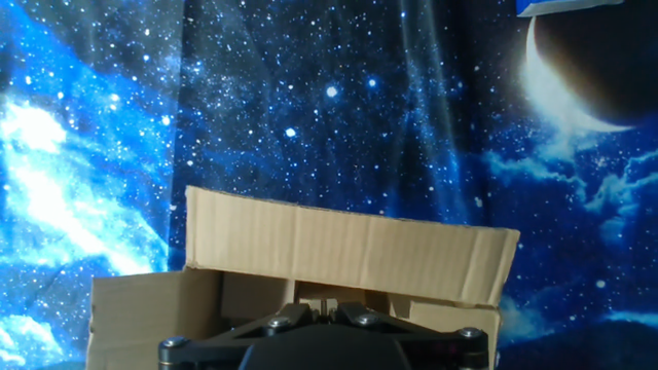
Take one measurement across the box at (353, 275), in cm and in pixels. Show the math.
Actual span ≈ 24.3 cm
Endpoints: (97, 279), (507, 274)
Span in pixels = sqrt((507 - 97)^2 + (279 - 274)^2) = 410 px
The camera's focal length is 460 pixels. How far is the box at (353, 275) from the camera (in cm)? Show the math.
Depth = focal length * actual span / span in pixels = 460 * 24.3 / 410 = 27.3 cm
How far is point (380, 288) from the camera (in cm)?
29.3
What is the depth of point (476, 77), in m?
0.413
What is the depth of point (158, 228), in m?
0.443
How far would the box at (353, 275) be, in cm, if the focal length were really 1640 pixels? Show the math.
Depth = focal length * actual span / span in pixels = 1640 * 24.3 / 410 = 97.2 cm
